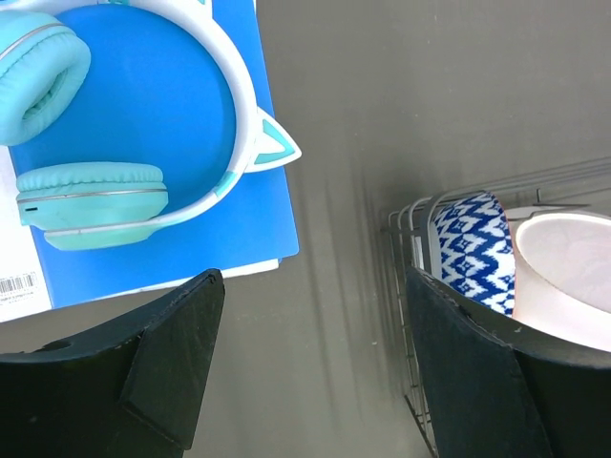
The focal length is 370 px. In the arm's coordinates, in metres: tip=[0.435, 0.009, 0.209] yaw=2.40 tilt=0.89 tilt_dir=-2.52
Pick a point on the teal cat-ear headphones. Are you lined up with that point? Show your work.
Teal cat-ear headphones: at (88, 205)
Spot straight below the gripper: (262, 250)
Gap right in the image ~ -0.114 m
Gap up in the image ~ 0.033 m
Image right, in the arm's axes = (cos(yaw), sin(yaw)) = (cos(2.40), sin(2.40)) = (-0.737, 0.675)
Image up, in the arm's axes = (-sin(yaw), cos(yaw)) = (-0.675, -0.737)
Move = gap right * image right + gap up * image up = -0.114 * (-0.737, 0.675) + 0.033 * (-0.675, -0.737) = (0.062, -0.101) m
New position = tip + move = (0.435, 0.009) + (0.062, -0.101) = (0.497, -0.092) m
Distance to move = sqrt(0.062**2 + (-0.101)**2) = 0.119 m
Lined up (within 0.02 m)? 0.119 >= 0.02, so no
